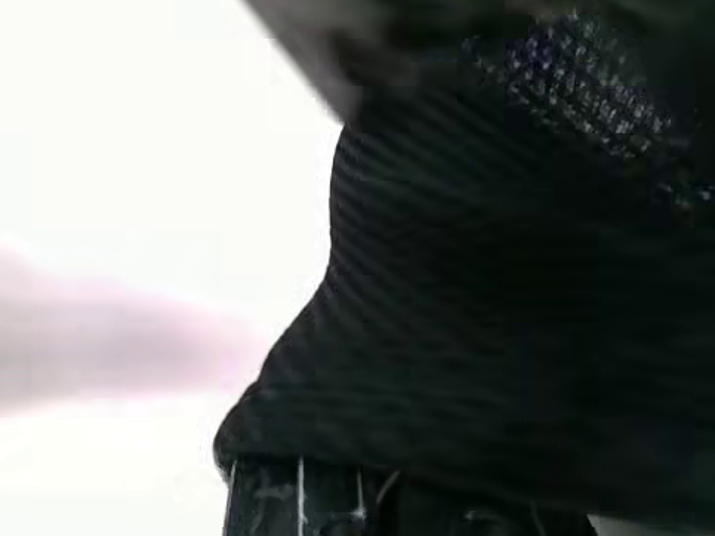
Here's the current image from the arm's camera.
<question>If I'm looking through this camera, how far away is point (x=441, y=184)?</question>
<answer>7.7 cm</answer>
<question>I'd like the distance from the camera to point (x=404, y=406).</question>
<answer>6.5 cm</answer>
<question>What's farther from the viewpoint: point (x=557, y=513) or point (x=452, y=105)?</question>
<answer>point (x=452, y=105)</answer>
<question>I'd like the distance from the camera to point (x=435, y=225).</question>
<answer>7.4 cm</answer>
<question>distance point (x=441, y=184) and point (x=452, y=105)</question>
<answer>1.3 cm</answer>
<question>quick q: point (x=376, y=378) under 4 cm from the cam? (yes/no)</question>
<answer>no</answer>
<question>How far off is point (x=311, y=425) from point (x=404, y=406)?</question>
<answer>1.1 cm</answer>
